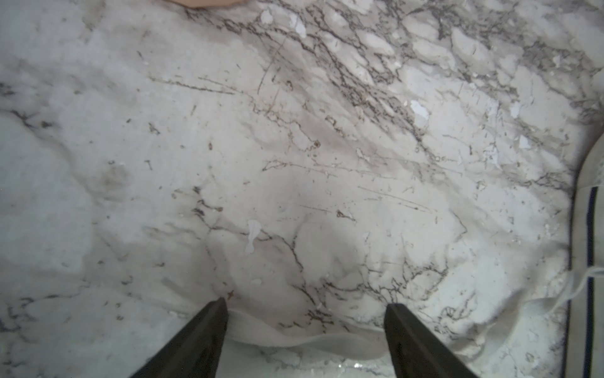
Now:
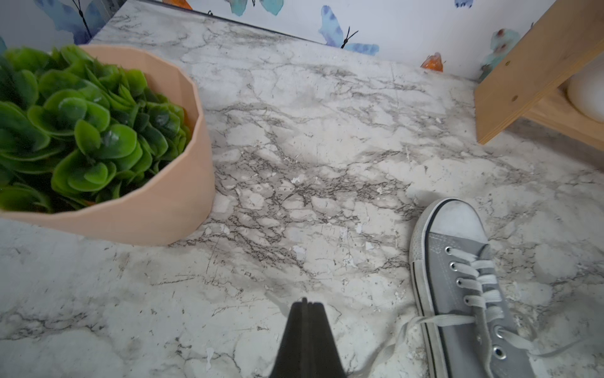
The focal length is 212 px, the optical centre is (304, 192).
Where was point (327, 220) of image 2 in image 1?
[471, 79]
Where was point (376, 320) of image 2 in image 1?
[512, 254]
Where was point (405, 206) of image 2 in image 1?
[587, 101]
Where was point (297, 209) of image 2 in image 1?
[426, 40]
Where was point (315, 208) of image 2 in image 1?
[455, 50]
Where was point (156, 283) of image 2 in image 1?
[161, 80]
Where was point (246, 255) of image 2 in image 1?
[332, 88]
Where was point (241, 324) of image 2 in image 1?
[310, 198]
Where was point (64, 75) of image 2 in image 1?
out of view
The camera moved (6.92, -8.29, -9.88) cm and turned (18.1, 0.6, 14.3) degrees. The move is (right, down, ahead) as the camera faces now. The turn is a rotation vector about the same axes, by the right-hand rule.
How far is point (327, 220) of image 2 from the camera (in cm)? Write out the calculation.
Match in image 1: (471, 79)
Lens distortion: small, but non-square pixels can throw off triangulation
Estimated depth ≈ 26.5 cm
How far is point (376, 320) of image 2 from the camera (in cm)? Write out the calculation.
Match in image 1: (512, 254)
Lens distortion: small, but non-square pixels can throw off triangulation
Estimated depth ≈ 22.6 cm
